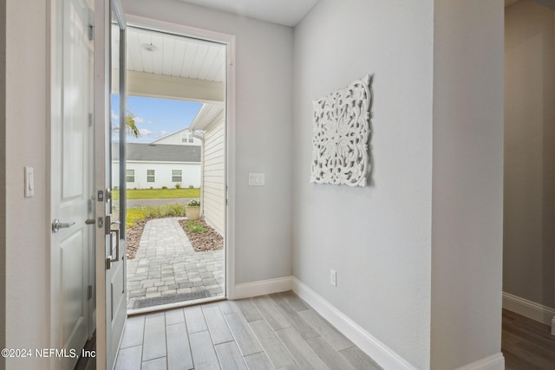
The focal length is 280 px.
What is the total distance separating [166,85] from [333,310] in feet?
13.7

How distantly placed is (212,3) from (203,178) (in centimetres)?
595

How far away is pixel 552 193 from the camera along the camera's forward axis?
7.52 feet

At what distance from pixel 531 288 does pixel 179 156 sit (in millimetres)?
8320

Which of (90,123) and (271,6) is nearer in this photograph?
(90,123)

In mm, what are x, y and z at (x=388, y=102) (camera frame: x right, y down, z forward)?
(691, -511, 1742)

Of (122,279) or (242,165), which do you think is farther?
(242,165)

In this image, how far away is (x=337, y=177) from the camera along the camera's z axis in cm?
221

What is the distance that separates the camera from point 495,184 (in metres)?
1.65

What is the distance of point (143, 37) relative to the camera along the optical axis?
3305mm

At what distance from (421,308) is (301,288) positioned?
1455 mm

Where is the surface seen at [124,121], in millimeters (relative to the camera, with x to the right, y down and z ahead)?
(-1238, -512, 2273)

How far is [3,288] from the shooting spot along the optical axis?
0.92 metres

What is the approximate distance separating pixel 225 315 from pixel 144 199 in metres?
6.39

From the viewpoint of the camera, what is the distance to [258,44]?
2842 mm

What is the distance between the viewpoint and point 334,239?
2.33 meters

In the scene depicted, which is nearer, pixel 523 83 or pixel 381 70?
pixel 381 70

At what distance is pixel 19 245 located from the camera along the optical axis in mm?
1017

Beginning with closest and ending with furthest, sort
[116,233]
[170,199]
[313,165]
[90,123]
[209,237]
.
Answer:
[116,233] < [90,123] < [313,165] < [209,237] < [170,199]

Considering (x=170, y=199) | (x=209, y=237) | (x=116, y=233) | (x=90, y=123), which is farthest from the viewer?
(x=170, y=199)

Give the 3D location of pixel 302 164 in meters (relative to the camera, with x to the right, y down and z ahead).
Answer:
(0.25, -0.21, 2.84)

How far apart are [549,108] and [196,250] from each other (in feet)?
15.6

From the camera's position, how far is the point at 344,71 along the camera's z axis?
2182 mm
